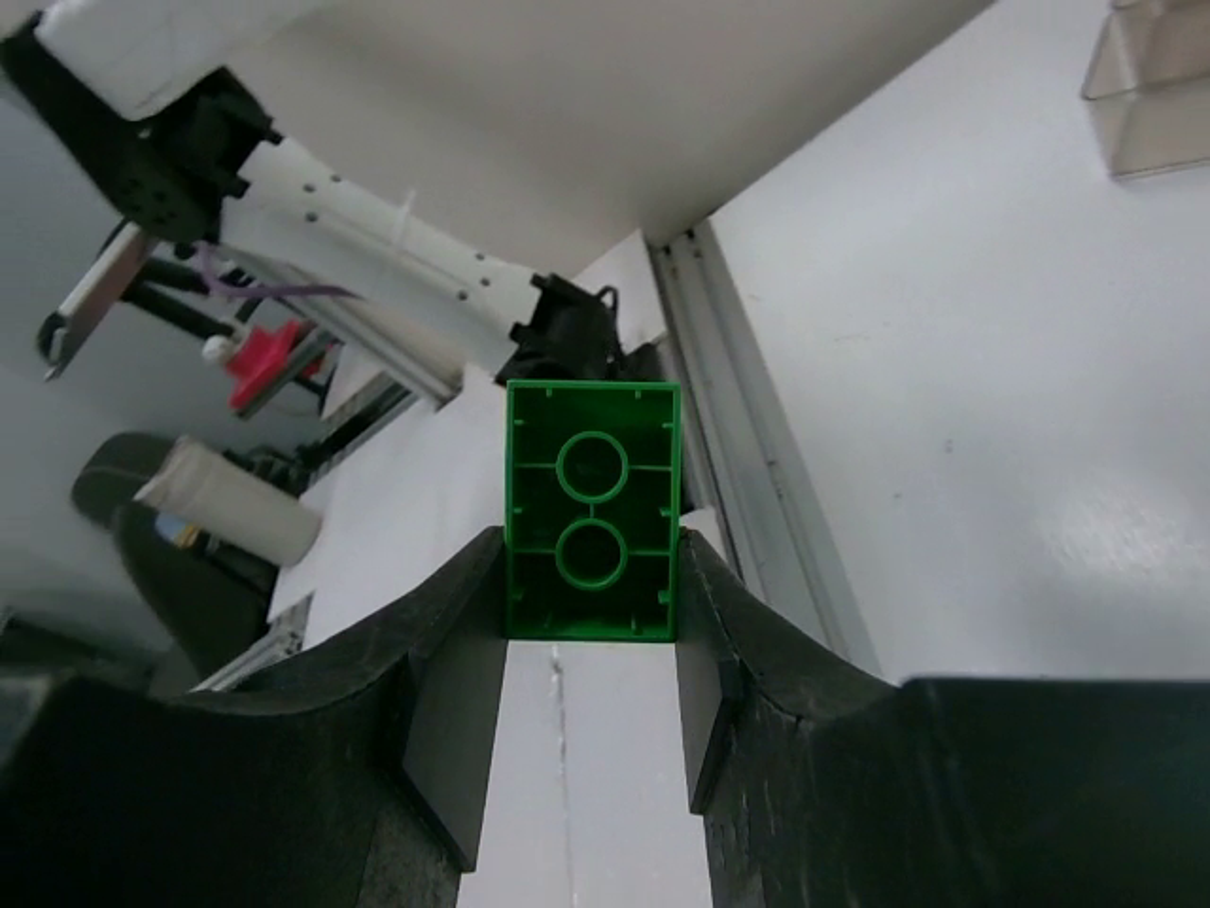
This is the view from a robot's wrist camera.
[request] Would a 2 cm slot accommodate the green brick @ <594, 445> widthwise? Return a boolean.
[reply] false
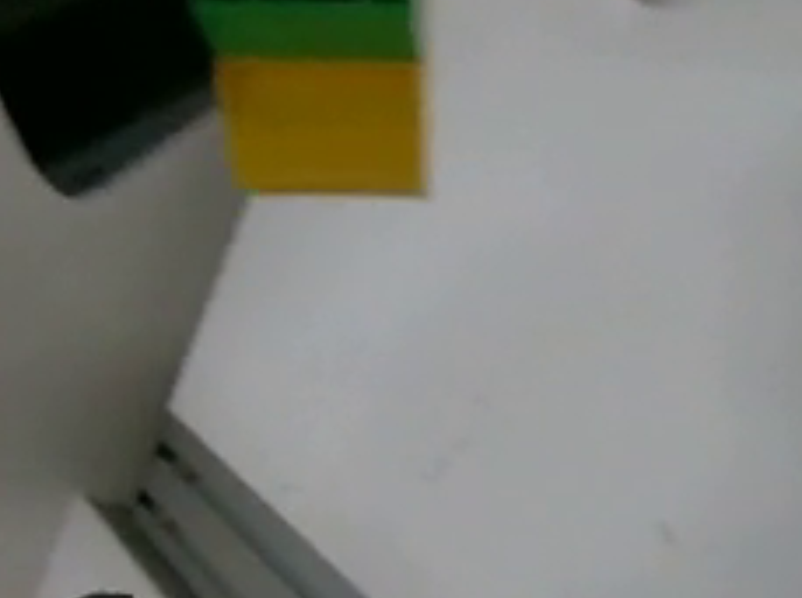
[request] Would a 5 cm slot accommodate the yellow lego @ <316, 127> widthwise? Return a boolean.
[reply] true
